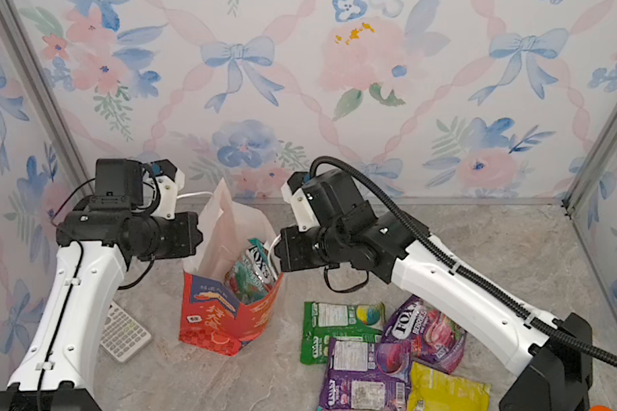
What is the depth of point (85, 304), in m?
0.504
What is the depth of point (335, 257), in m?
0.693
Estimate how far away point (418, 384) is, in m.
0.906
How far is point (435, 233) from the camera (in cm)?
117.8
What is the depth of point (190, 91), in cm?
104.2
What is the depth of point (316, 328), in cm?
98.6
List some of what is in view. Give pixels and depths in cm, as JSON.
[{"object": "yellow snack packet", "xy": [434, 395], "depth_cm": 88.5}, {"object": "white calculator", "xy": [124, 335], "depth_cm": 98.0}]
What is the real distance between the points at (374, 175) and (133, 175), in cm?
68.8
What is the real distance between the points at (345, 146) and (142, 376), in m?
0.657
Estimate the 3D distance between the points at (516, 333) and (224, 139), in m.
0.810
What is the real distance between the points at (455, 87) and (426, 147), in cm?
15.9
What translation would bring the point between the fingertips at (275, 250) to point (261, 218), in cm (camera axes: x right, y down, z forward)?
-2.5, -5.4, 1.4
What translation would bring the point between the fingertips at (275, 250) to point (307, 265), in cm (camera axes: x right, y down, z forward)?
5.2, 2.3, -8.9
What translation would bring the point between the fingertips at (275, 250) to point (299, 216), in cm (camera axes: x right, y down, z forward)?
4.0, -5.1, -8.7
